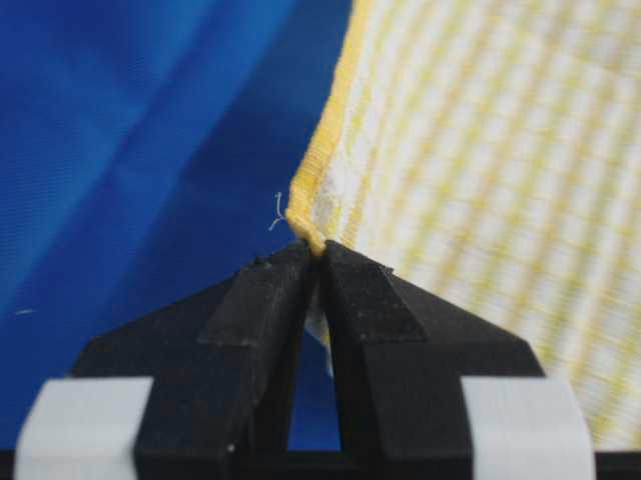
<question>What's the spatial distance between the point at (312, 27) and the point at (23, 218)? Measure in centimetres. Format: JSON</question>
<answer>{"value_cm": 12.9}</answer>
<question>how far away is the point at (312, 27) from the camera in this shot
Measure in centimetres. Format: JSON</question>
<answer>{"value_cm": 25.0}</answer>
<question>Looking at this photo, what's the depth of the point at (54, 210)? Measure in centimetres. Format: JSON</question>
<answer>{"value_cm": 21.7}</answer>
<question>What's the range from the camera to the point at (122, 220)? Measure in centimetres. Format: JSON</question>
<answer>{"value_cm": 21.8}</answer>
<question>Depth to the point at (79, 264), please. Measure in centimetres. Format: JSON</question>
<answer>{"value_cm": 21.1}</answer>
<question>Under 43 centimetres from the camera, the point at (249, 187)? Format: JSON</question>
<answer>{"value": true}</answer>
<question>Can you tell how far the point at (167, 105) is from the camera? Measure in centimetres. Format: JSON</question>
<answer>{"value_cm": 23.5}</answer>
